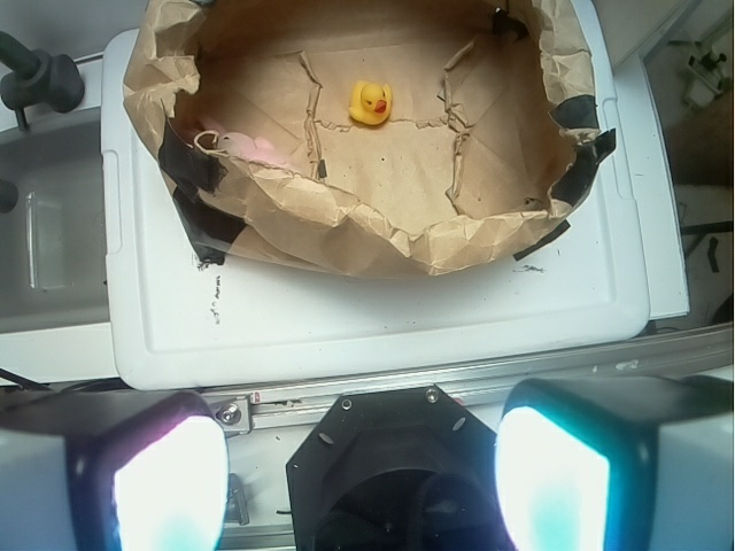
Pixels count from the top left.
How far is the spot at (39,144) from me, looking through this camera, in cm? 32.7 centimetres
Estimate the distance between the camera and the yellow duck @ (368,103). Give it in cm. 28.9 centimetres
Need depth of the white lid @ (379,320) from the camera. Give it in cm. 29.5 centimetres
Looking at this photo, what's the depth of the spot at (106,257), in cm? 30.3 centimetres
